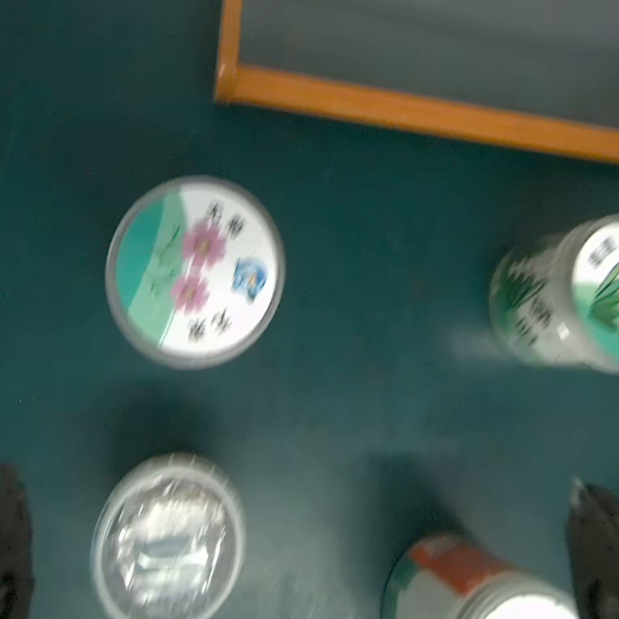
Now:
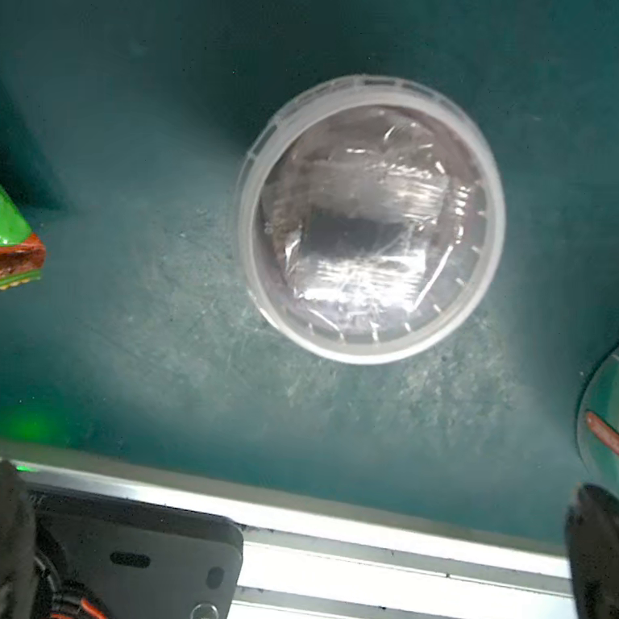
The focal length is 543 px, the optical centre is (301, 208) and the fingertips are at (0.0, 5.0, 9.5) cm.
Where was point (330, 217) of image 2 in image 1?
[147, 545]
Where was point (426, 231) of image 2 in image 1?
[203, 537]
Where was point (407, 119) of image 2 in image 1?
[176, 479]
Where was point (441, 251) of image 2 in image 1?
[214, 546]
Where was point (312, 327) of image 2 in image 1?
out of view
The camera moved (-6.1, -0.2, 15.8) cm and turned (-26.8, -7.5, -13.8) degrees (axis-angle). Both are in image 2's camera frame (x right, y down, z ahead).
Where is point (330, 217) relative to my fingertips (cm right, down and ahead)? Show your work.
Match in image 1: (147, 545)
Lens distortion: small
With the camera's turn undone = (147, 545) rotated by (26.8, 7.5, 13.8) degrees = (202, 223)
Parallax in x = 202 - 330 = -128 px
Pixels from centre = 202 - 301 = -99 px
Depth = (focal length * move right - pixels from centre * move ahead) / parallax = (543 * (-6.1) - (-99) * 15.8) / (-128) = (-3312.3 - (-1564.2)) / (-128) = -1748.1 / (-128) = 13.7 cm
Right of the camera = (x - centre x) * depth / focal length = (330 - 301) * 13.7 / 543 = 0.7 cm
Down from the camera = (y - centre y) * depth / focal length = (217 - 208) * 13.7 / 543 = 0.2 cm
From the fingertips = (right, down, depth) - fingertips = (0.7, 0.2, 13.7) - (0.0, 5.0, 9.5) = (0.7, -4.8, 4.2) cm
Between the fingers? no
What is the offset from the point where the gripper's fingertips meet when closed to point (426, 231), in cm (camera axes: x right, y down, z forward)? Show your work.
Match in image 1: (203, 537)
Lens distortion: small
With the camera's turn undone = (203, 537) rotated by (26.8, 7.5, 13.8) degrees = (248, 230)
Parallax in x = 248 - 426 = -178 px
Pixels from centre = 248 - 301 = -53 px
Depth = (focal length * move right - pixels from centre * move ahead) / parallax = (543 * (-6.1) - (-53) * 15.8) / (-178) = (-3312.3 - (-837.4)) / (-178) = -2474.9 / (-178) = 13.9 cm
Right of the camera = (x - centre x) * depth / focal length = (426 - 301) * 13.9 / 543 = 3.2 cm
Down from the camera = (y - centre y) * depth / focal length = (231 - 208) * 13.9 / 543 = 0.6 cm
From the fingertips = (right, down, depth) - fingertips = (3.2, 0.6, 13.9) - (0.0, 5.0, 9.5) = (3.2, -4.4, 4.4) cm
Between the fingers? no
